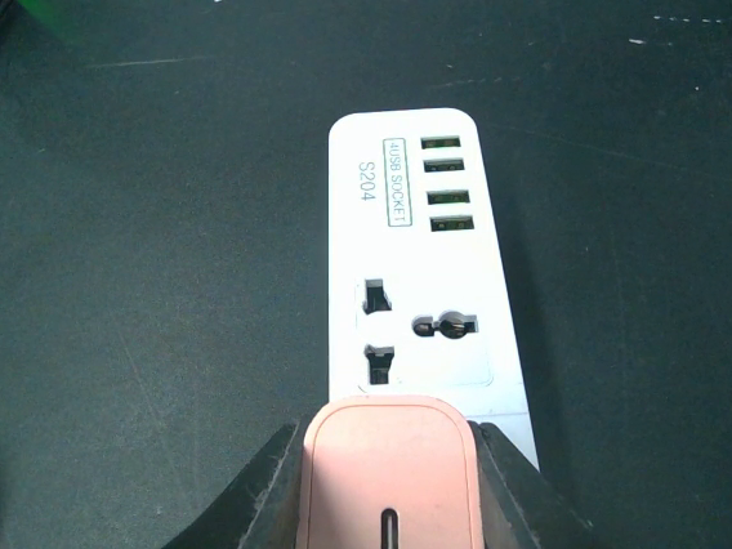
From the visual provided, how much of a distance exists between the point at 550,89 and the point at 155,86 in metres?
0.176

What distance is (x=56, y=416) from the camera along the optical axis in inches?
6.34

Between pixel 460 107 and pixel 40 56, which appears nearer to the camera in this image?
pixel 460 107

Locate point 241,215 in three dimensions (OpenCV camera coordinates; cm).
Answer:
(-4.7, -2.2, 19.4)

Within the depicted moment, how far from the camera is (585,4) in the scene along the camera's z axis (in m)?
0.239

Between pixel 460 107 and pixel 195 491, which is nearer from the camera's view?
pixel 195 491

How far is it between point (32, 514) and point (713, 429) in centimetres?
20.1

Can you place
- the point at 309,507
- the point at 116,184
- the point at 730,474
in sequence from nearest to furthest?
the point at 309,507
the point at 730,474
the point at 116,184

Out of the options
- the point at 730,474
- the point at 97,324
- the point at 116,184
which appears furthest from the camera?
the point at 116,184

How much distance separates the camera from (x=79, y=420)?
0.160 m

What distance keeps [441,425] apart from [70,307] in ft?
0.496

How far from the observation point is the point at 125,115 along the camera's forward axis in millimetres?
223

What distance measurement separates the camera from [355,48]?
0.769 feet

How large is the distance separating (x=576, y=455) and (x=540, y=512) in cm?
9.3

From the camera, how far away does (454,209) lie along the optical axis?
0.153 m

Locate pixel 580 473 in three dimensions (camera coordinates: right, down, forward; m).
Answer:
(0.062, 0.057, 0.144)

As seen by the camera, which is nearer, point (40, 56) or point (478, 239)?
point (478, 239)

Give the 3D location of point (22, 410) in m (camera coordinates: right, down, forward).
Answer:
(-0.110, 0.044, 0.163)

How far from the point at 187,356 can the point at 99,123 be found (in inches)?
4.82

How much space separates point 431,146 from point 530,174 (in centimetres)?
5.0

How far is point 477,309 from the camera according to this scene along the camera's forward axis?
0.455 feet

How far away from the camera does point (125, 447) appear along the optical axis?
155 millimetres

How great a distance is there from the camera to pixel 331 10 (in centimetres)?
24.8
